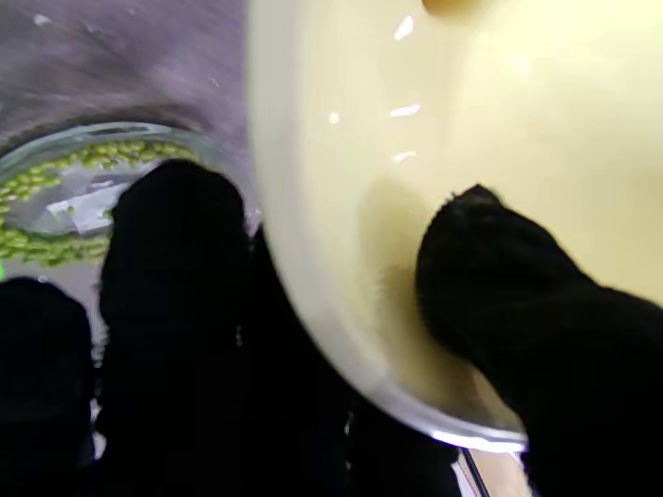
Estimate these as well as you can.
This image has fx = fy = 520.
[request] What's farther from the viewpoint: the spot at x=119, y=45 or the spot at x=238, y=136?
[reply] spot at x=238, y=136
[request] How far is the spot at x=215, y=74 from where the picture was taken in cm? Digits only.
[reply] 16.8
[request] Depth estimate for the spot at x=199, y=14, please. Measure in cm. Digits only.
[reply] 14.1
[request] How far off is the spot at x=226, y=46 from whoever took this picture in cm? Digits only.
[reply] 15.8
